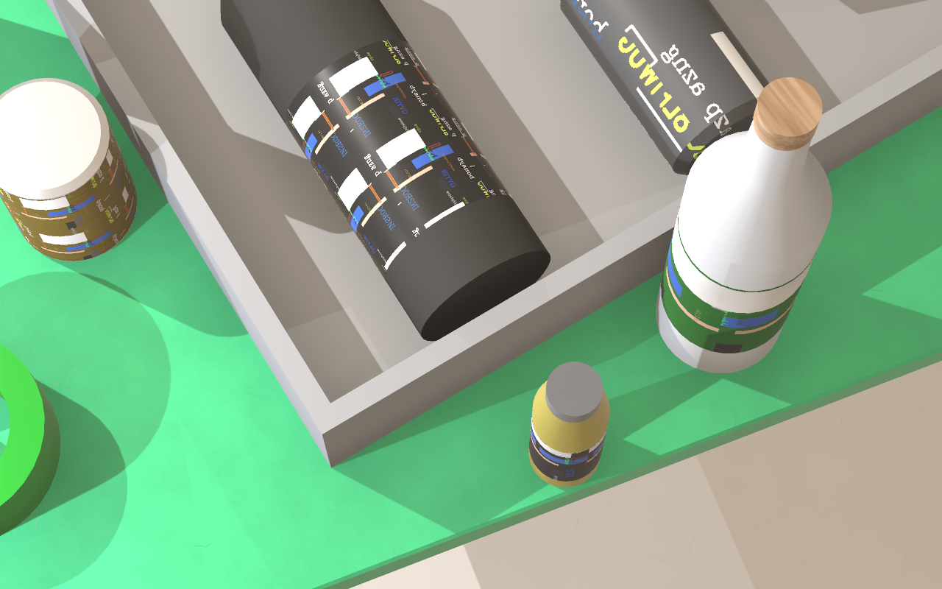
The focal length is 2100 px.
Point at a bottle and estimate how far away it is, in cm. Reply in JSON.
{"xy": [568, 425], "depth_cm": 111.7}
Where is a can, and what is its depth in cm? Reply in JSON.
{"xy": [63, 171], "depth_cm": 116.7}
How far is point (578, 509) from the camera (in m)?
2.084
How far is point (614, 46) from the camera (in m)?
1.243
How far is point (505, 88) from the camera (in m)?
1.299
